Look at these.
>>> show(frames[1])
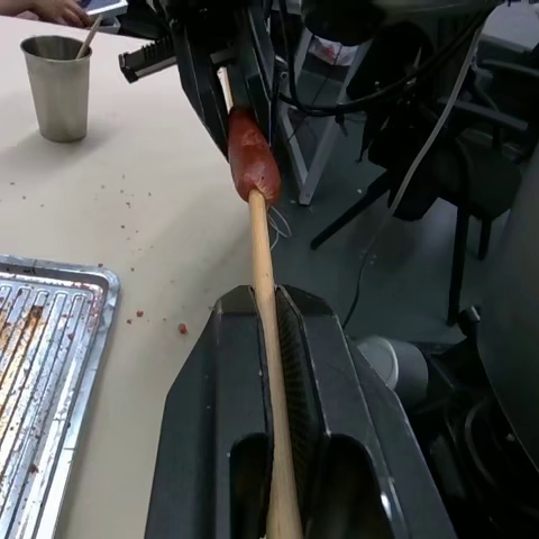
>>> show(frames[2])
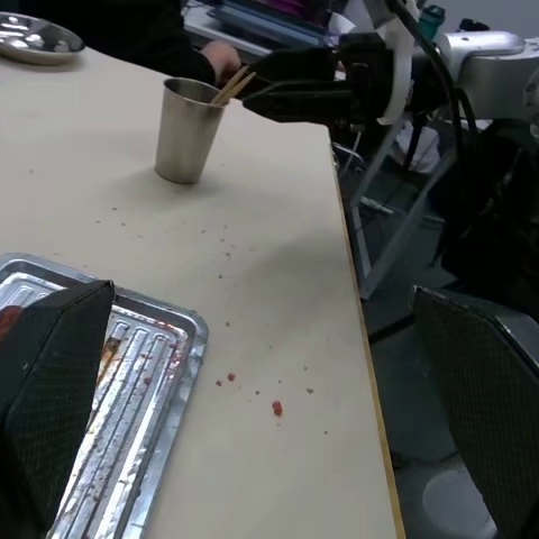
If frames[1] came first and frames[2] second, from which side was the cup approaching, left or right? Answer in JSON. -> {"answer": "left"}
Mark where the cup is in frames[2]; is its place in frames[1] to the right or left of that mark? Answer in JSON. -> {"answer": "left"}
